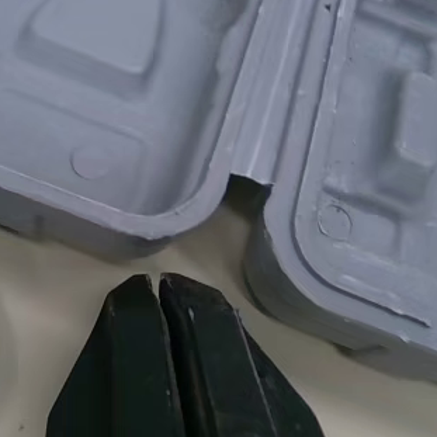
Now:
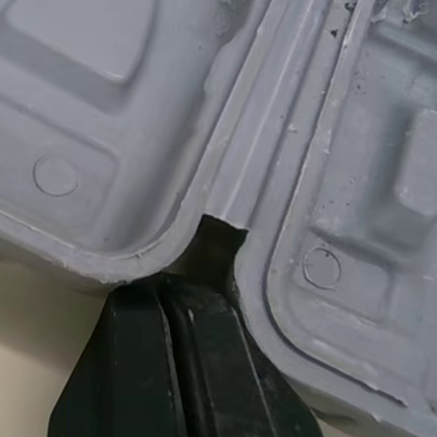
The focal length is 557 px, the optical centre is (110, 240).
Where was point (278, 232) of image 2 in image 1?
moved
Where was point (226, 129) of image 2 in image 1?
moved
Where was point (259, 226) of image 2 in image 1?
moved
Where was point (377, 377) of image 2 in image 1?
moved
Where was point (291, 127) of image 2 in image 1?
moved
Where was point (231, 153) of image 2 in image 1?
moved
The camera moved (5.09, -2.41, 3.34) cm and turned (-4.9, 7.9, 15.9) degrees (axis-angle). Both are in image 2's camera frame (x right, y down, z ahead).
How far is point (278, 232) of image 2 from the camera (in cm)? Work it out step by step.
In image 1: it moved, so can't triangulate
Depth ≈ 8.2 cm
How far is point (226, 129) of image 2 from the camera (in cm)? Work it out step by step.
In image 1: it moved, so can't triangulate
Depth ≈ 8.9 cm
